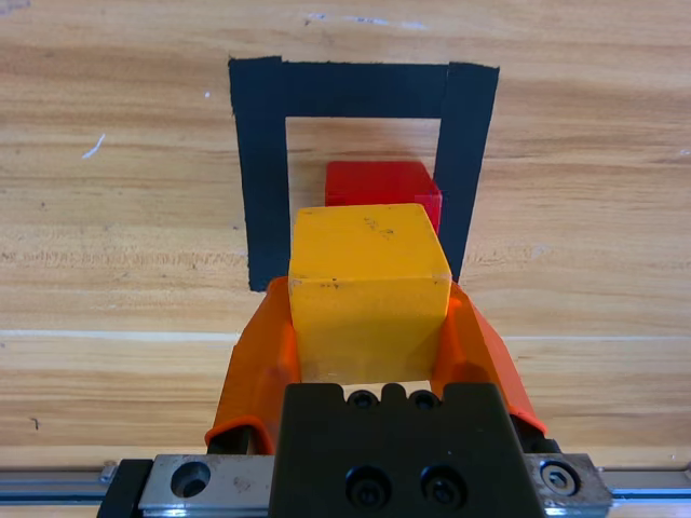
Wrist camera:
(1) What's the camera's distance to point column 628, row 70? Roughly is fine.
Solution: About 16 centimetres.
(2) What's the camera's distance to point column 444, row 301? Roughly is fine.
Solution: About 11 centimetres.
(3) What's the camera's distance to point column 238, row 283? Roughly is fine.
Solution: About 21 centimetres.
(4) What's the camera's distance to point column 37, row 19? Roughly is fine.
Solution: About 15 centimetres.
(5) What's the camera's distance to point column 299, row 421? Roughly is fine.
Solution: About 7 centimetres.
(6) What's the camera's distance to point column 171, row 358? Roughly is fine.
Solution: About 23 centimetres.
